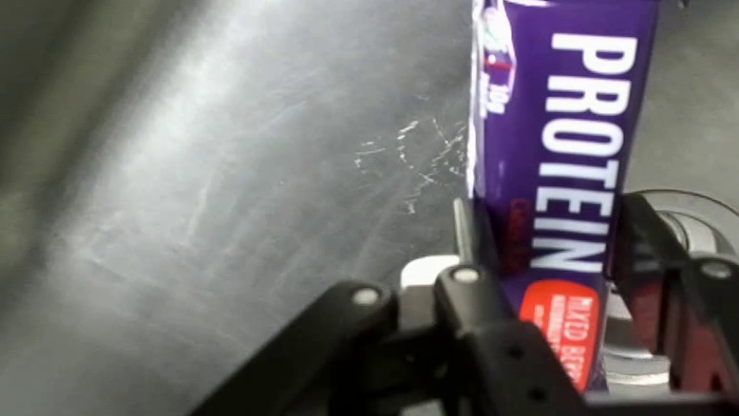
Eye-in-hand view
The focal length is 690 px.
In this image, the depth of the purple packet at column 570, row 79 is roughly fourteen centimetres.
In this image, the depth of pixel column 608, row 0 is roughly thirteen centimetres.
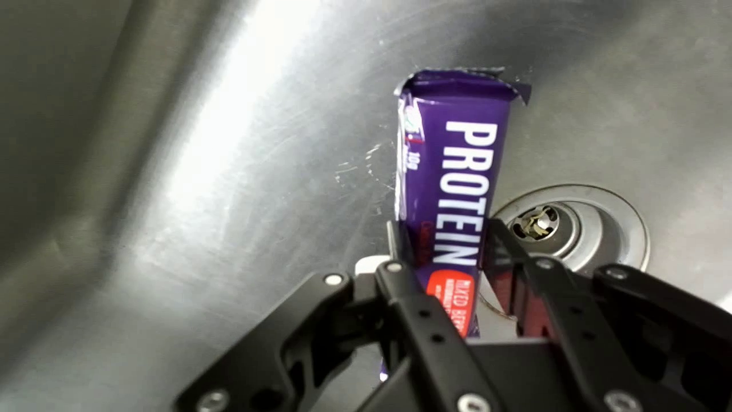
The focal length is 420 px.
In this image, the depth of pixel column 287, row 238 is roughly twenty-eight centimetres.
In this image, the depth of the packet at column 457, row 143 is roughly fourteen centimetres.
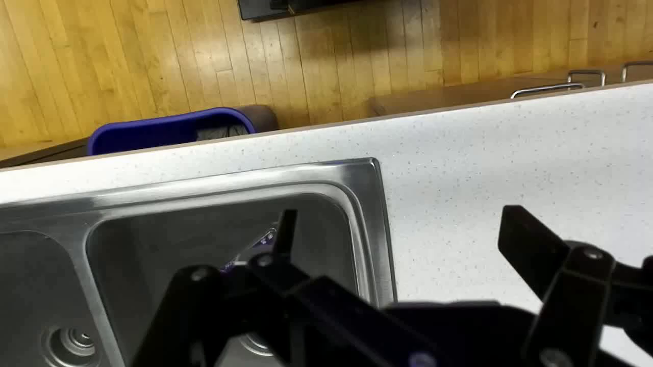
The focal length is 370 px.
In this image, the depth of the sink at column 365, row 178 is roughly forty-five centimetres.
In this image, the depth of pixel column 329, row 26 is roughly one hundred twenty-four centimetres.
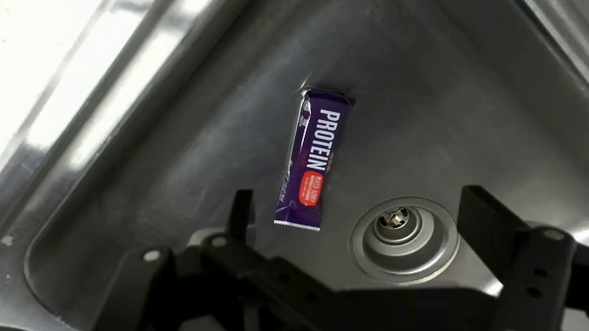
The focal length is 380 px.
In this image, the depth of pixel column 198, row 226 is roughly thirty-nine centimetres.
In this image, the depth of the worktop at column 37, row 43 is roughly nineteen centimetres.
